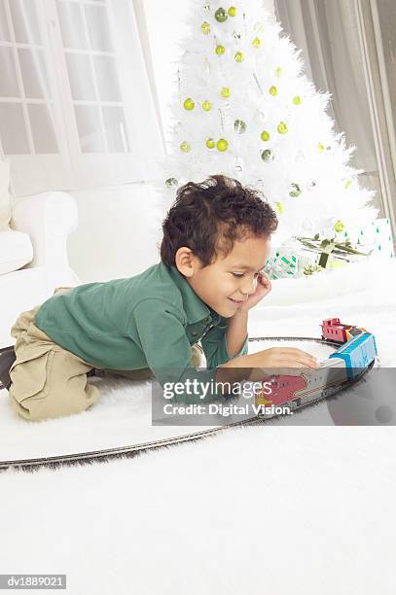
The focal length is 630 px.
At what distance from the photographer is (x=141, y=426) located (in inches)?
41.3

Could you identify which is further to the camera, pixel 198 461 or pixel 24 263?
pixel 24 263

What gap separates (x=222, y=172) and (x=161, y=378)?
1712 mm

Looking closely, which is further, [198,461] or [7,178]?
[7,178]

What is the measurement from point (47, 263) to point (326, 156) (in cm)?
129

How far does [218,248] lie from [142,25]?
9.63ft

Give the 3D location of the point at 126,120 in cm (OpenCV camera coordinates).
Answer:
(-40, -100, 353)

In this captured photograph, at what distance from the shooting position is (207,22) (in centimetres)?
264

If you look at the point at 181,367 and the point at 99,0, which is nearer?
the point at 181,367

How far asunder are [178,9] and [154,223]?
51.4 inches

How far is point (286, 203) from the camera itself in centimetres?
261

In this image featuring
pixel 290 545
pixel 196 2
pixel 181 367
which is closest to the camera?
pixel 290 545

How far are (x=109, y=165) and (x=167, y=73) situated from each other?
2.37 feet

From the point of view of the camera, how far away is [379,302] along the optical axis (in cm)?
189

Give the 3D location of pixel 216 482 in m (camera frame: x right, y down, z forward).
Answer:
(0.02, 0.23, 0.79)

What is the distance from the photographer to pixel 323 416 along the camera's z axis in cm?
96

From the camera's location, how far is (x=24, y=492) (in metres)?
0.82

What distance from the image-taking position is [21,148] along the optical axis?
3156 millimetres

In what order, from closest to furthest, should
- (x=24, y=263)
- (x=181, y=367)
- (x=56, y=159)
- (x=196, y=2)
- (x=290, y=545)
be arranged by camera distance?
(x=290, y=545), (x=181, y=367), (x=24, y=263), (x=196, y=2), (x=56, y=159)

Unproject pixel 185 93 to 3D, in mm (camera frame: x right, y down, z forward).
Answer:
(-55, -890, 2742)

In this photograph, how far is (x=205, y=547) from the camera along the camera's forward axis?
64cm

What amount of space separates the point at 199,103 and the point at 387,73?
131 cm

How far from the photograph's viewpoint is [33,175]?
10.3 feet
